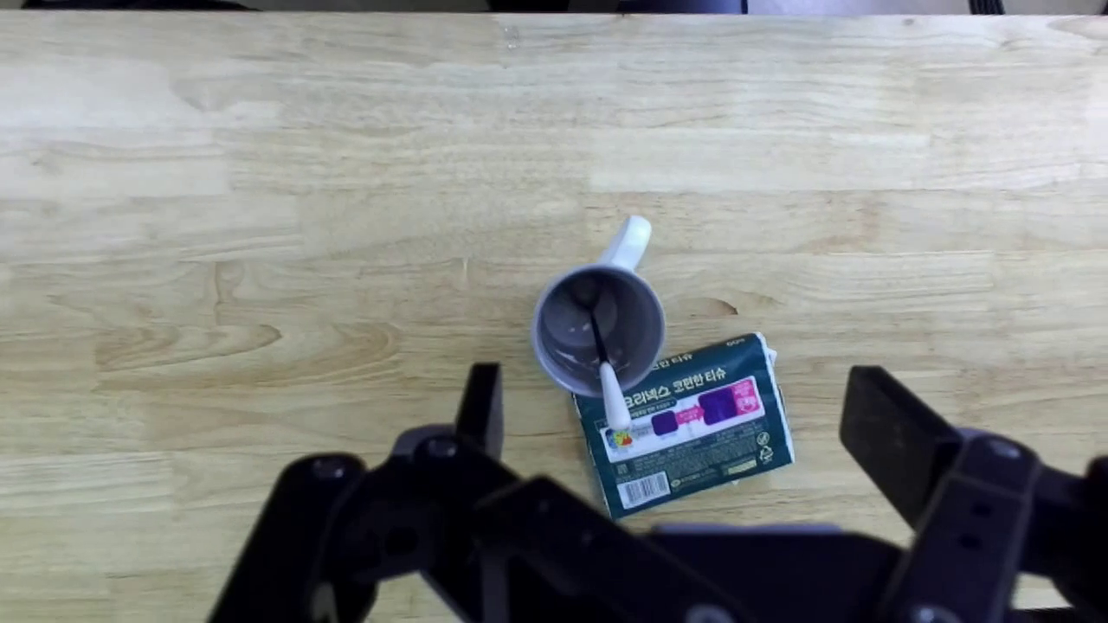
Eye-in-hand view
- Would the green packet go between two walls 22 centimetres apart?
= Yep.
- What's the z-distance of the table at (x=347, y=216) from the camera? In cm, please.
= 50.0
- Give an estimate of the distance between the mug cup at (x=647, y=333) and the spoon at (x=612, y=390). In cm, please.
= 5.7
